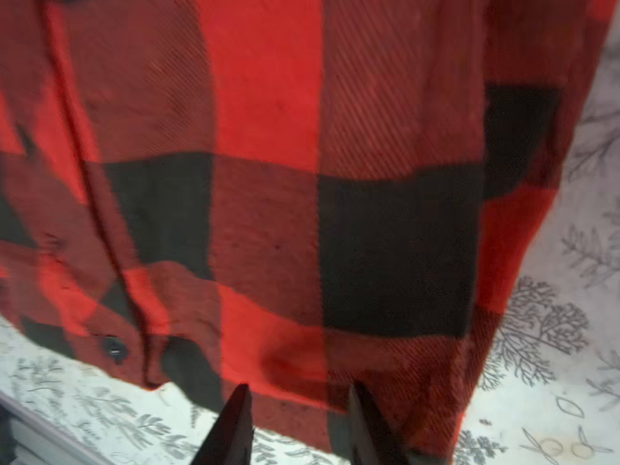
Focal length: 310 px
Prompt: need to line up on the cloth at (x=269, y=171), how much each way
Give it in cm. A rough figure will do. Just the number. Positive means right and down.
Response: -1, -6

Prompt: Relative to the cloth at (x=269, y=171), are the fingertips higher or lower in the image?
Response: lower

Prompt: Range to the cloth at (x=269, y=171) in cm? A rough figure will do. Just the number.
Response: 8

